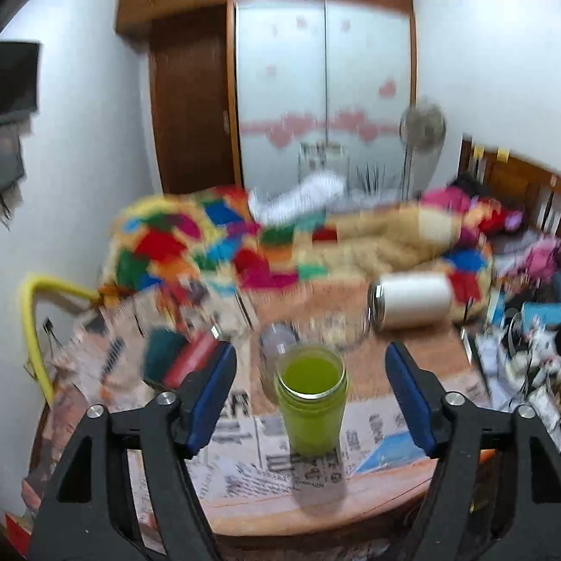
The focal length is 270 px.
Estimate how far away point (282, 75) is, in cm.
162.1
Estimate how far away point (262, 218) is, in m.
1.026
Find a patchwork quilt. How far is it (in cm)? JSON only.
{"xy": [225, 242], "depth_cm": 88.4}
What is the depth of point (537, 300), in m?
0.692
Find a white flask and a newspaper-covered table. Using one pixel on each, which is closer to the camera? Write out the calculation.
White flask: at (412, 302), depth ≈ 40.7 cm
Newspaper-covered table: at (354, 492), depth ≈ 24.0 cm
Compare the depths: 24.0 < 40.7
Closer to the camera: newspaper-covered table
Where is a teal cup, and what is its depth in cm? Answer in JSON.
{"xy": [162, 350], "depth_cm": 34.4}
